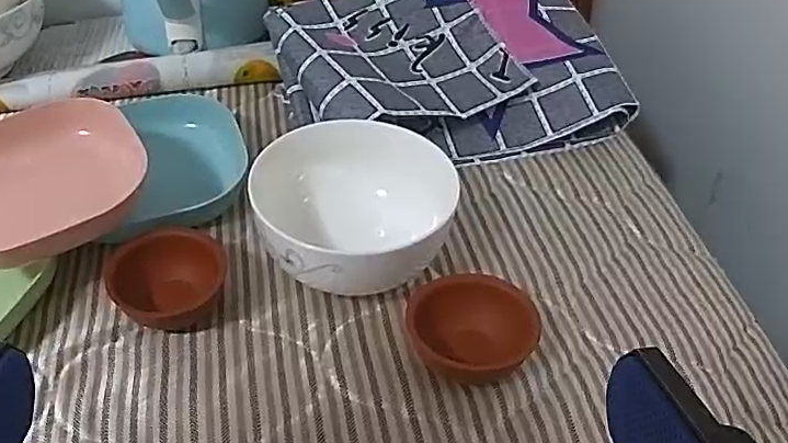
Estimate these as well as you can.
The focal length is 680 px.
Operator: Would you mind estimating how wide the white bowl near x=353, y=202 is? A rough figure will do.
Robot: around 0.12 meters
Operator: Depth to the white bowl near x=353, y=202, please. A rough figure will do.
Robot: around 0.43 meters
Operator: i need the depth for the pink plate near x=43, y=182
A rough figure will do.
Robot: around 0.43 meters
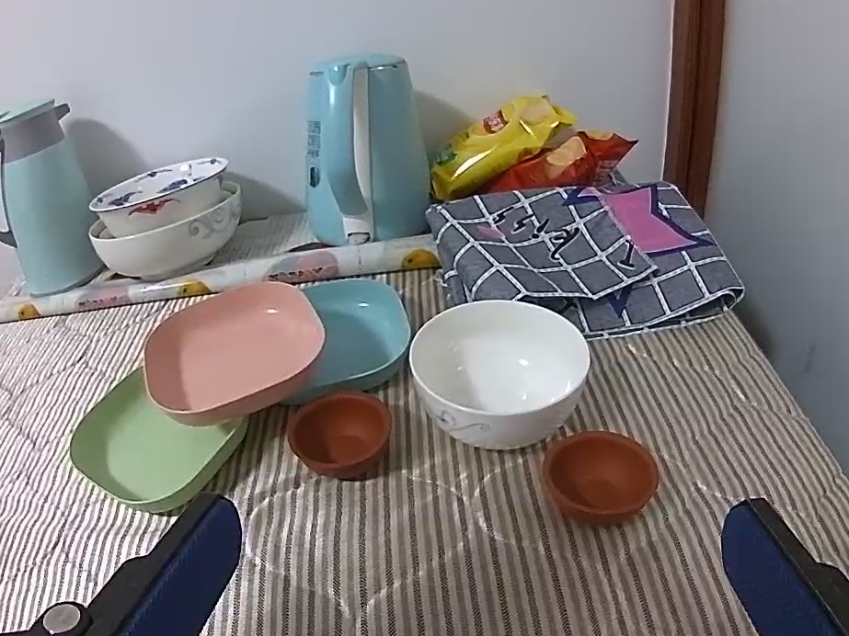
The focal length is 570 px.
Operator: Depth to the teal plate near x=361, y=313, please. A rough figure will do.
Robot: around 0.51 meters
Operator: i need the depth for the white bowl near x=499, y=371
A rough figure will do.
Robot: around 0.43 meters
